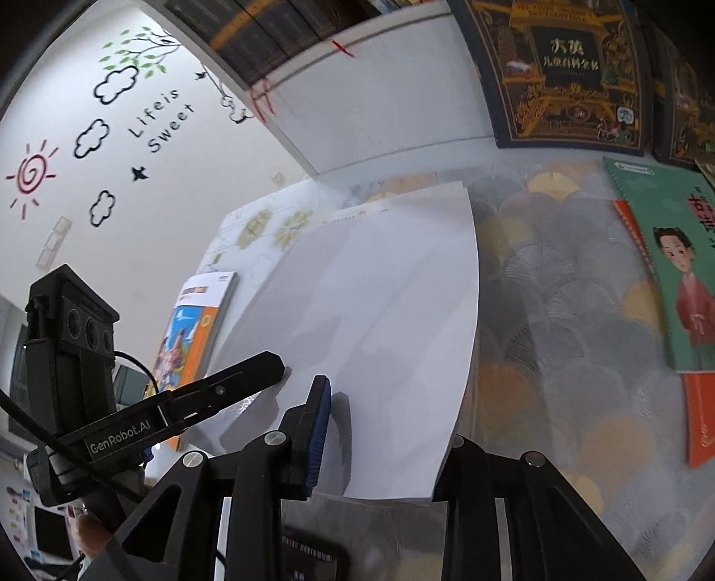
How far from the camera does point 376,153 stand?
0.341 meters

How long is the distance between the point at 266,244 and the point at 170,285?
1092 millimetres

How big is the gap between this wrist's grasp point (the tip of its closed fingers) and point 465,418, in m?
0.075

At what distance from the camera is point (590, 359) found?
0.128m

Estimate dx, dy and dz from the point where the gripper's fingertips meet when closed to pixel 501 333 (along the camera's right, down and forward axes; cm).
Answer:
(9.4, -2.4, 3.9)

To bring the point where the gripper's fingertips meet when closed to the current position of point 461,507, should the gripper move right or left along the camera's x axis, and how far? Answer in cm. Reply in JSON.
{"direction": "right", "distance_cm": 2.2}

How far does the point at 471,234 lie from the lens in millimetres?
155

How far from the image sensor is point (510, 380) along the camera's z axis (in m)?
0.152

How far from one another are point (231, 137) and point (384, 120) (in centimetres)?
159.7

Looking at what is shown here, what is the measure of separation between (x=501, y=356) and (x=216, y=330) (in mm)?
348

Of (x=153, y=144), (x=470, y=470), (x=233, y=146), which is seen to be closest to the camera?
(x=470, y=470)

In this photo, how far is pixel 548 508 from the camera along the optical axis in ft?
0.135

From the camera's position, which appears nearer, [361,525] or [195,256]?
[361,525]

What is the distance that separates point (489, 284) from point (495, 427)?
0.102 meters

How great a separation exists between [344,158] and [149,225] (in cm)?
120.1

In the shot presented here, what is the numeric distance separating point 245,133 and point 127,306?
129.5 cm

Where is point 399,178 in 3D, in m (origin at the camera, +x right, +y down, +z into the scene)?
(0.047, -0.164, 0.300)

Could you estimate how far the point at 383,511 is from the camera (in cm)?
15.0

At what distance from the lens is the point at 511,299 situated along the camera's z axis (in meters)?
0.175

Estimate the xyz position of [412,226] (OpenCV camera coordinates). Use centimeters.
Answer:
(3.7, -6.4, 18.9)

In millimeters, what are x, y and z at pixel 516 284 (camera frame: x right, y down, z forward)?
(114, -22, 177)

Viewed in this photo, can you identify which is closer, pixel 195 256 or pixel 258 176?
pixel 195 256

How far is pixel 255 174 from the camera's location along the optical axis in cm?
152.9

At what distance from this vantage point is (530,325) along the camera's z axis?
0.159m

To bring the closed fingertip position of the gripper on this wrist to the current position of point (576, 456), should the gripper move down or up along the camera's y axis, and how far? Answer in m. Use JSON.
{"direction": "down", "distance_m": 0.047}

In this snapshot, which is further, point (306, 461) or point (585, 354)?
point (585, 354)

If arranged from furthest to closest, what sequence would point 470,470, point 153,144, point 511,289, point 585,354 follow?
point 153,144 → point 511,289 → point 585,354 → point 470,470
